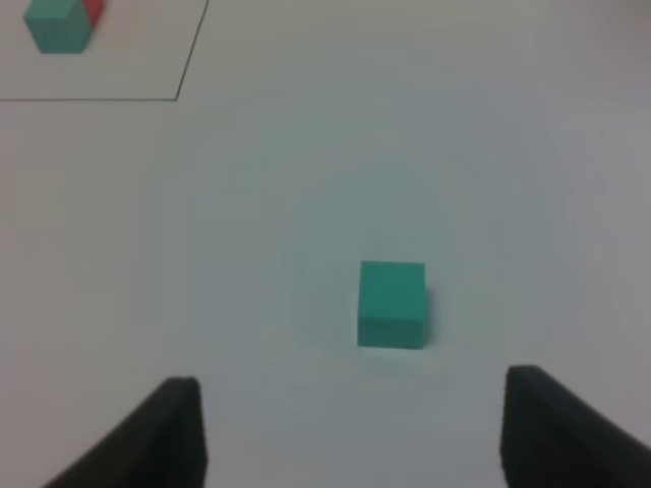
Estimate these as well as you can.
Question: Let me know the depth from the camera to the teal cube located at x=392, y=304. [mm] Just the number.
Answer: 369

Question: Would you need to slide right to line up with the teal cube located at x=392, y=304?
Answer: yes

